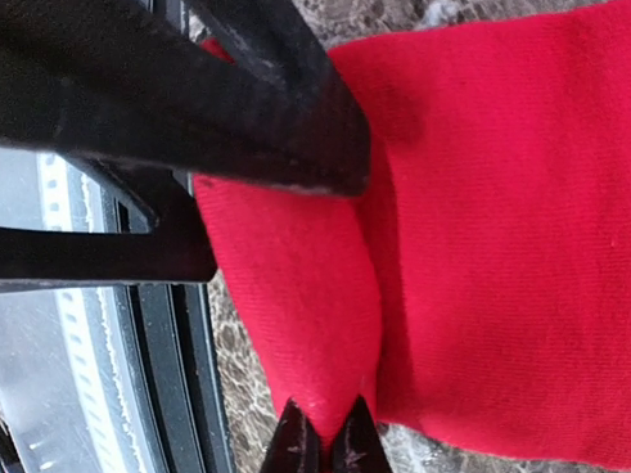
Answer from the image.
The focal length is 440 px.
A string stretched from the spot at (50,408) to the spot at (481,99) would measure 321 millimetres.
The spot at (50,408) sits 257 millimetres from the camera.
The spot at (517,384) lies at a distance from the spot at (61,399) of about 270 millimetres.
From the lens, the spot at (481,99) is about 65 millimetres away.
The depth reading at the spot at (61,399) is 234 millimetres.
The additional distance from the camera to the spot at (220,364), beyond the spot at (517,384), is 60 millimetres.
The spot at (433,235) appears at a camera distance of 74 millimetres.
